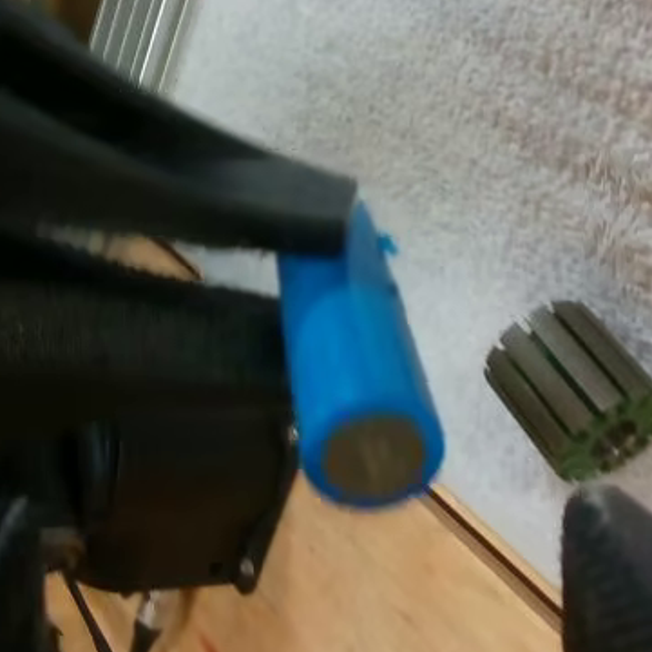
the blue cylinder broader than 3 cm Nope.
